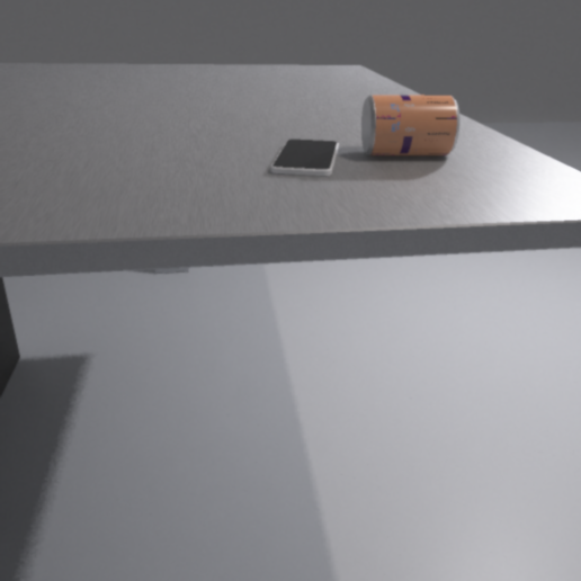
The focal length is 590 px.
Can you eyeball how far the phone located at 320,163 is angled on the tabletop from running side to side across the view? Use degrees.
approximately 82°
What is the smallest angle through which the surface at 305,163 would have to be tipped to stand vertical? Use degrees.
approximately 89°
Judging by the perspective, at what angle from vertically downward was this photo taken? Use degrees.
approximately 62°
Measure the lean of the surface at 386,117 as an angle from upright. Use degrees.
approximately 27°
